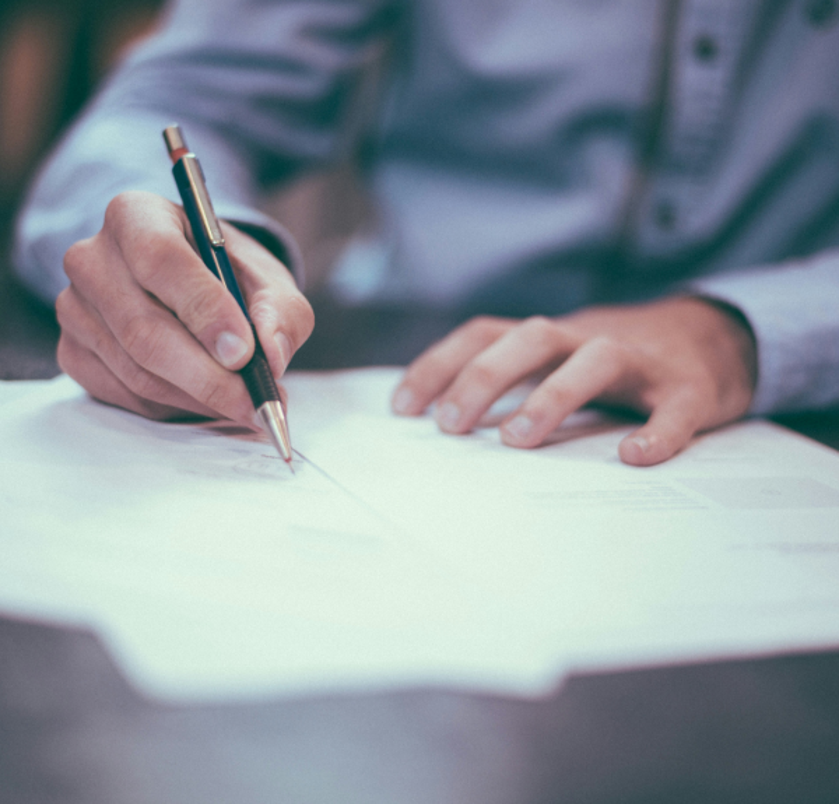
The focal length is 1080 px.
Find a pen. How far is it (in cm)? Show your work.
Pixel: (228, 280)
Opposite edges: (169, 126), (287, 462)
Apparent size = √((287 − 169)² + (462 − 126)²) = 356 px
Actual size ≈ 12.8 cm
Depth = focal length × actual size / apparent size = 1080 × 12.8 / 356 = 38.8 cm
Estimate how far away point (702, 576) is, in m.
0.308
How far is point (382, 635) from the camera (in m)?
0.275
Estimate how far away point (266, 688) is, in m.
0.258
